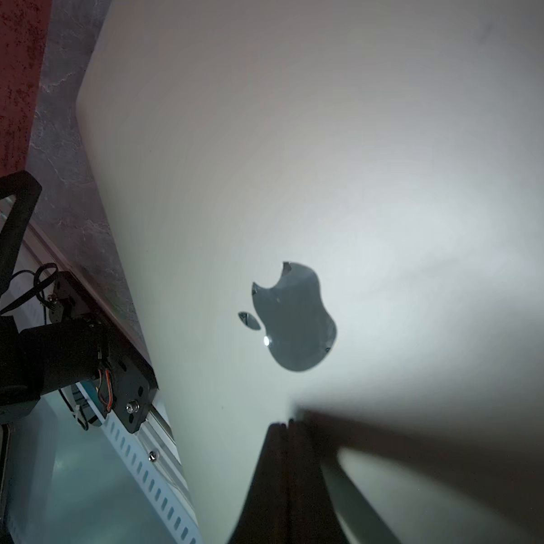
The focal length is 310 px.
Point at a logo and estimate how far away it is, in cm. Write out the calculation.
Location: (294, 324)
Opposite edges: (270, 287), (327, 353)
Apparent span = √((327 − 270)² + (353 − 287)²) = 87 px
Real span ≈ 2.5 cm
Depth = focal length × real span / apparent span = 310 × 2.5 / 87 = 8.9 cm
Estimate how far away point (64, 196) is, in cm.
38.9
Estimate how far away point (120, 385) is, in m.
0.323
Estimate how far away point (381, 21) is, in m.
0.064
